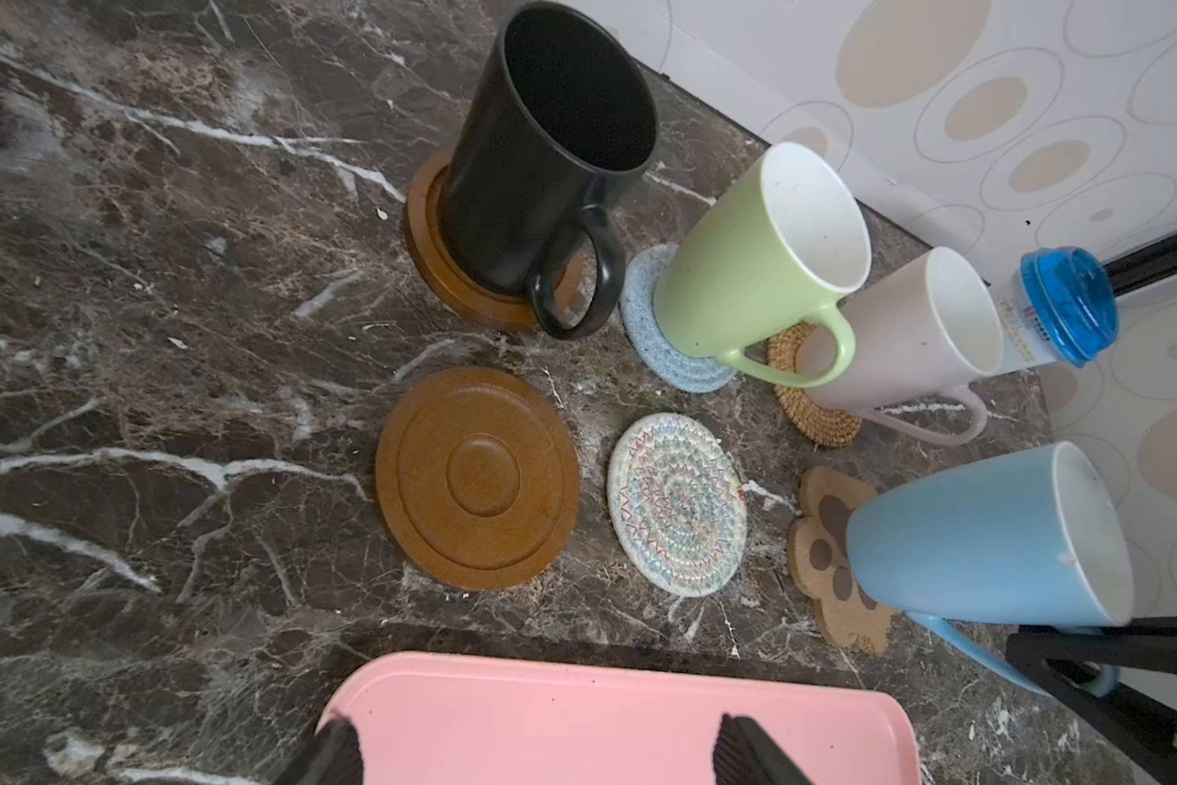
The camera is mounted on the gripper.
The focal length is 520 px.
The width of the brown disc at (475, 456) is 10.7 centimeters.
